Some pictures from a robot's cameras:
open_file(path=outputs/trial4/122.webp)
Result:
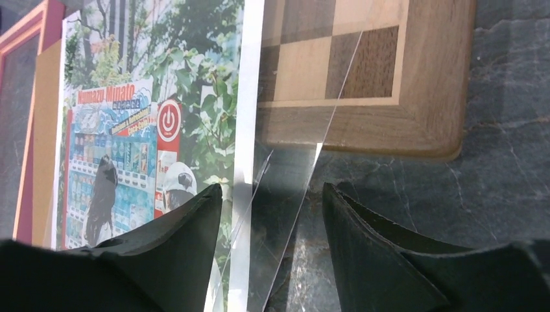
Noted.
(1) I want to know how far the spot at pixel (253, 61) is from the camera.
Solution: 14.8 cm.
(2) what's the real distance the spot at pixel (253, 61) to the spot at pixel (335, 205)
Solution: 8.5 cm.
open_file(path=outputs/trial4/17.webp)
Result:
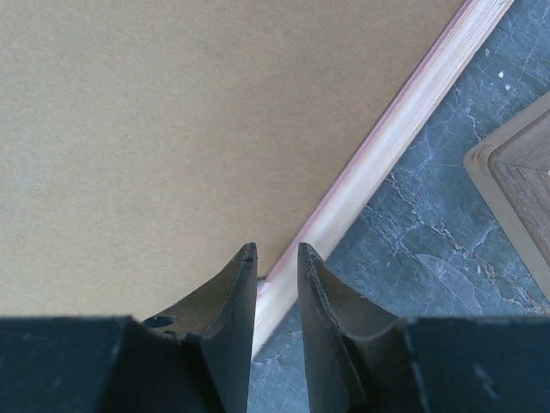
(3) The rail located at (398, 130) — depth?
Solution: 17.5 cm.
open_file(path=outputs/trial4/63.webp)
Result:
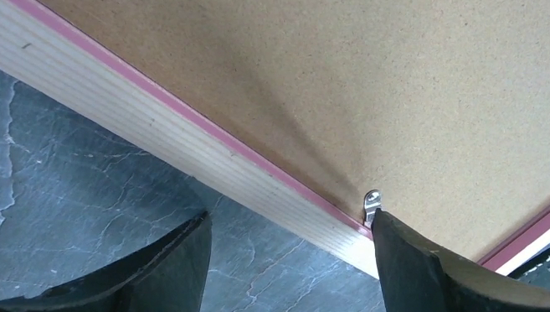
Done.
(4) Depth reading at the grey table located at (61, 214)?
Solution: 13.4 cm.
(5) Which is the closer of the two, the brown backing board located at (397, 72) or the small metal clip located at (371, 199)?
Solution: The brown backing board.
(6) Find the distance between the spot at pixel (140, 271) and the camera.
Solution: 8.7 cm.
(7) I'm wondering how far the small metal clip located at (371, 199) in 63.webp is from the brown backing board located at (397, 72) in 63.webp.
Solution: 5.8 cm.
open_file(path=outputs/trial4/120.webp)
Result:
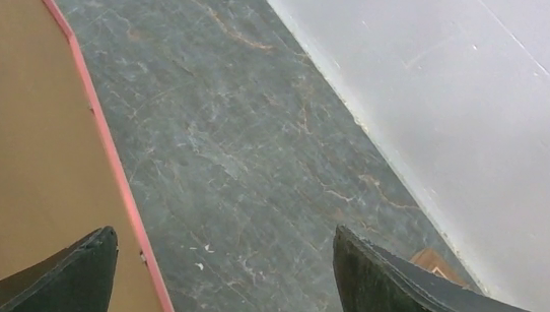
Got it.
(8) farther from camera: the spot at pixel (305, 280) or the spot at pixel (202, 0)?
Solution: The spot at pixel (202, 0).
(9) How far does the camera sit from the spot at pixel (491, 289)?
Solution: 65.8 cm.
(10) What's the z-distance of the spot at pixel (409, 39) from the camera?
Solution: 64.1 cm.
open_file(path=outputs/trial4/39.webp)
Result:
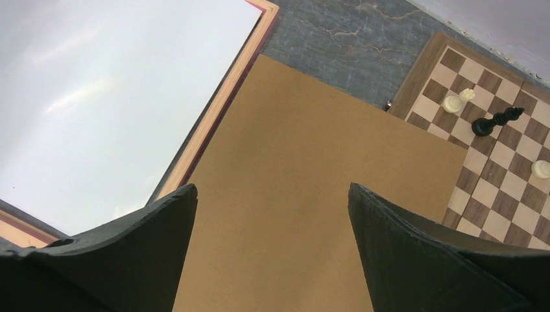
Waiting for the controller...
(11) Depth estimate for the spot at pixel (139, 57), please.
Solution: 40.2 cm.
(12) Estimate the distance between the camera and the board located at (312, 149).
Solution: 36.1 cm.
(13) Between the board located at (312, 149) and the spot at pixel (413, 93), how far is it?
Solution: 17.0 cm.
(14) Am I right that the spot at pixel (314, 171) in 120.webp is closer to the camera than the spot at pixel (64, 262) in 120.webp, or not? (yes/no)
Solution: No.
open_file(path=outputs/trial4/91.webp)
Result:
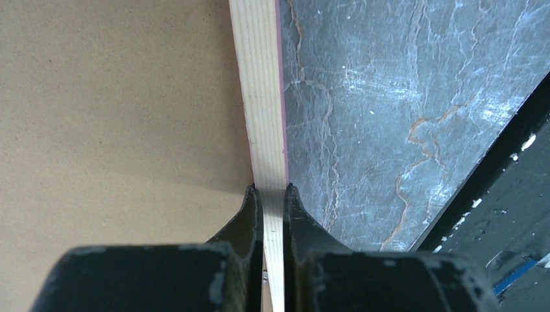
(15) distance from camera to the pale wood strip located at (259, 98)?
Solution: 11.0 cm.
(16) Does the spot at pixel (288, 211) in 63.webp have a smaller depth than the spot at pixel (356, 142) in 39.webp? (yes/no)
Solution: Yes.
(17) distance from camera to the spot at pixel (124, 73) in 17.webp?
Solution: 16.9 cm.
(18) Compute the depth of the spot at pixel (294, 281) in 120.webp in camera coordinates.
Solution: 53.5 cm.
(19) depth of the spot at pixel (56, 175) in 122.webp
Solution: 31.8 cm.
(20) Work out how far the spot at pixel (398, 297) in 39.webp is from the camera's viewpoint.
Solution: 9.0 cm.
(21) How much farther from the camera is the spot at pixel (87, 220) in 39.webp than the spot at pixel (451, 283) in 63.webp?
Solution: 26.9 cm.
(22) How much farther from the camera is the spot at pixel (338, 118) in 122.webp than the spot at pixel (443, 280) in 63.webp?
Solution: 5.1 cm.
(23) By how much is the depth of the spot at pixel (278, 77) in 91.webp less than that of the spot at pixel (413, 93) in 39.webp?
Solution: 28.6 cm.
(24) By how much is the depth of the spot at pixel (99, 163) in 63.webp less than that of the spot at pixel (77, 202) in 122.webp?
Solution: 15.6 cm.
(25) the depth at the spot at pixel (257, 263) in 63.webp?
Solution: 17.5 cm.
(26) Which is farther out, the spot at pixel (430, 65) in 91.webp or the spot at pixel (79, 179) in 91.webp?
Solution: The spot at pixel (79, 179) in 91.webp.
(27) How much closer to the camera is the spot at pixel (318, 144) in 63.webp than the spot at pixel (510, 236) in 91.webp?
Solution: 3.6 cm.
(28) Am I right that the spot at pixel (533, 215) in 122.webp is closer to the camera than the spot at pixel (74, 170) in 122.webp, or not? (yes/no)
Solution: Yes.
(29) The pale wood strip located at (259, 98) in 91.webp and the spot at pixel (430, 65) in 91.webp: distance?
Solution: 7.4 cm.
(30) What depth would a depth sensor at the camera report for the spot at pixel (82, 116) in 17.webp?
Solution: 17.0 cm.
